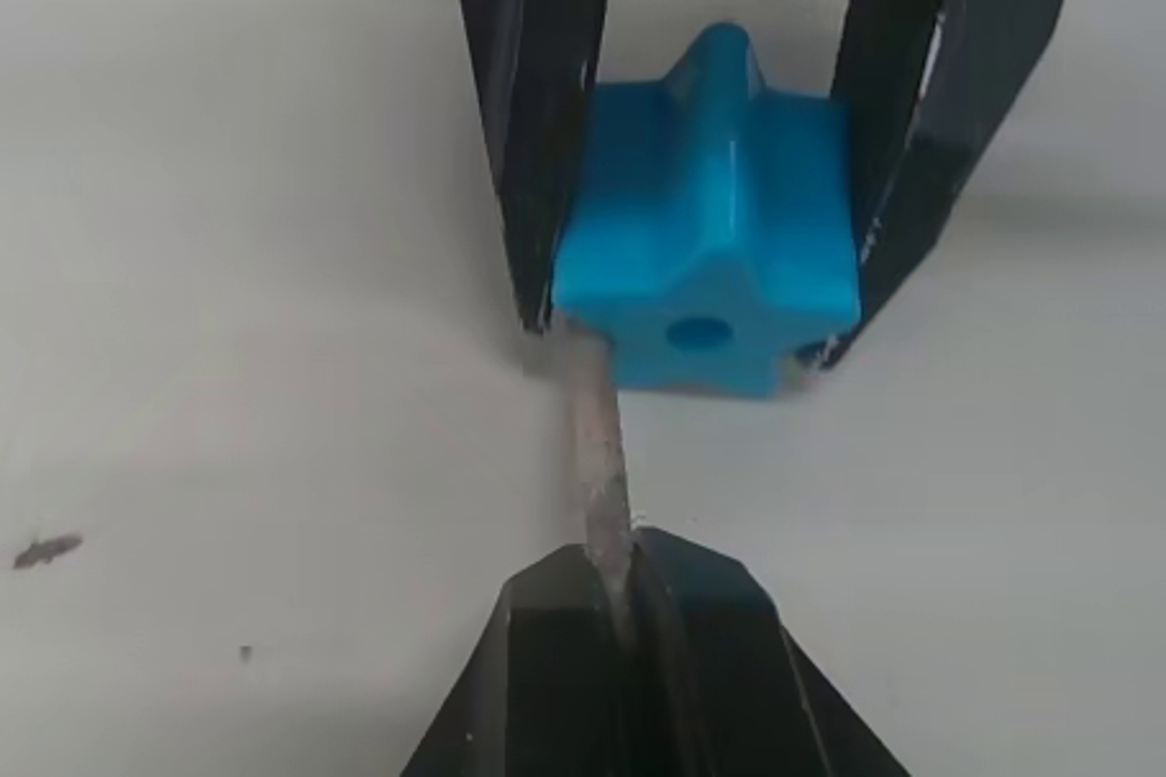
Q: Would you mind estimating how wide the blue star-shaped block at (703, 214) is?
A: Approximately 0.028 m.
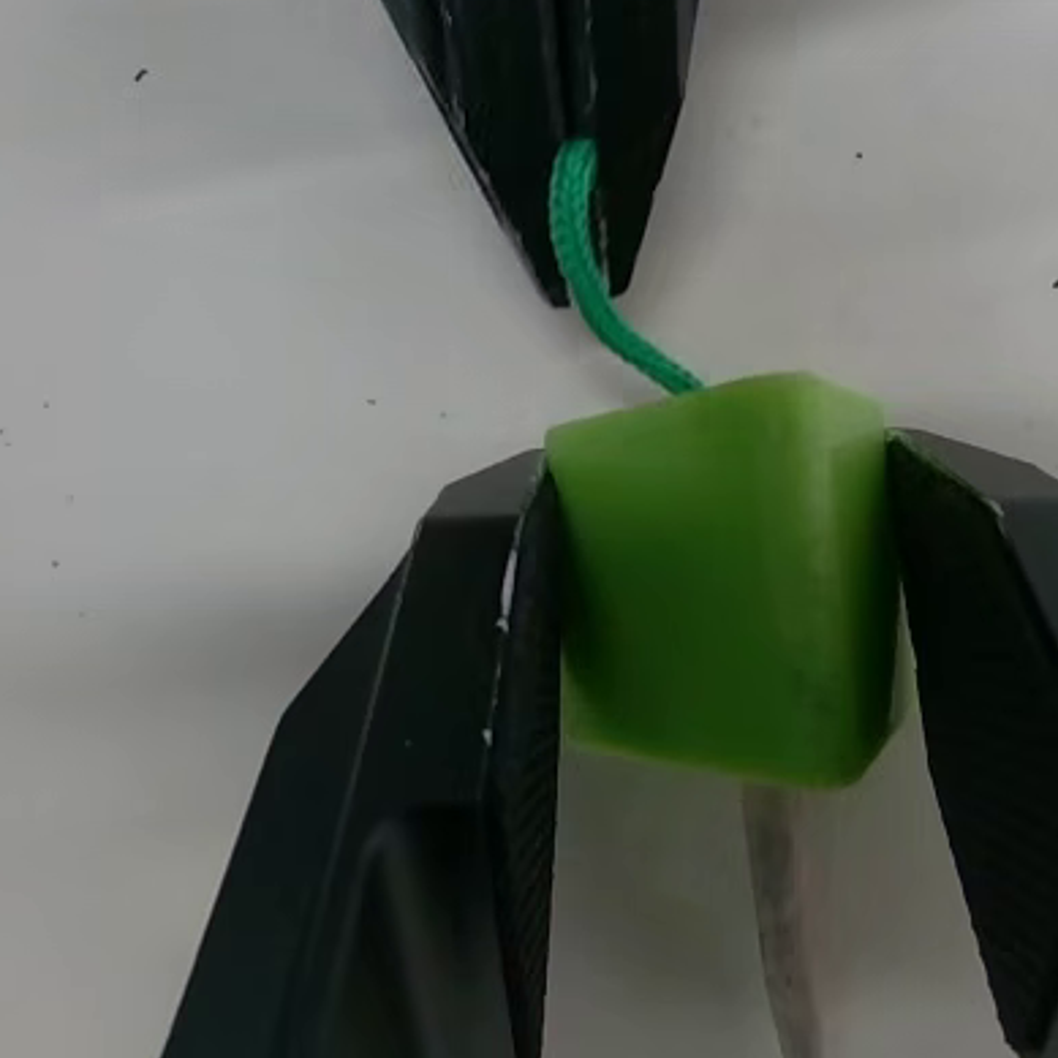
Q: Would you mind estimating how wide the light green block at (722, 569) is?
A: Approximately 0.027 m.
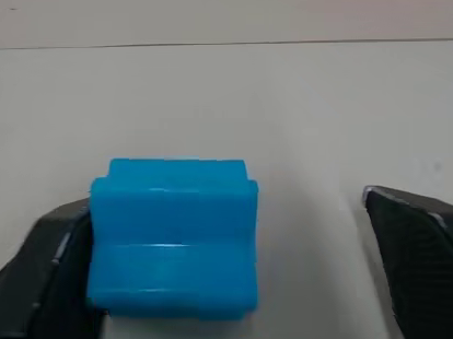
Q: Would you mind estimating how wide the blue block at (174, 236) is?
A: Approximately 0.032 m.
